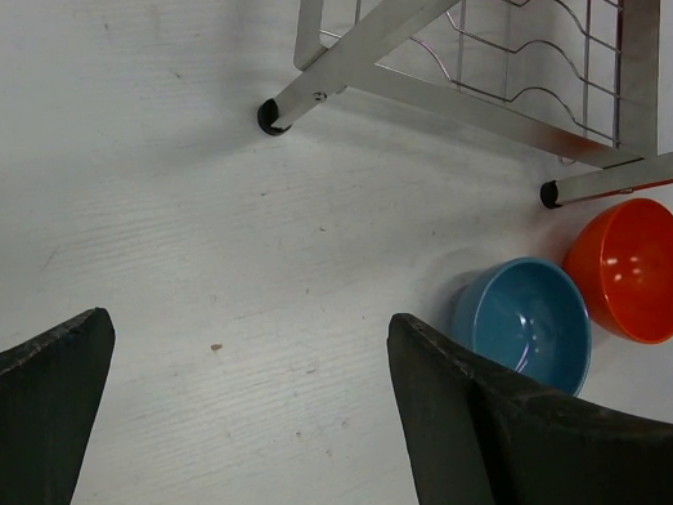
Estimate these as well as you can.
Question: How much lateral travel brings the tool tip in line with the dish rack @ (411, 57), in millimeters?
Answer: 112 millimeters right

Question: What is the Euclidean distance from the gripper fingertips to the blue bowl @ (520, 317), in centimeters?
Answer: Approx. 31.9 centimeters

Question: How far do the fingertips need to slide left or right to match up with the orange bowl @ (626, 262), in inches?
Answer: 12.1 inches right

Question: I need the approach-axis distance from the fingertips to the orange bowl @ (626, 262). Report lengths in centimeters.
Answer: Approx. 19.1 centimeters

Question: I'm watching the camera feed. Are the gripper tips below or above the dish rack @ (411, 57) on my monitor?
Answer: Below

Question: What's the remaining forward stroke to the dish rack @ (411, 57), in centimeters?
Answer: Approx. 28.0 centimeters

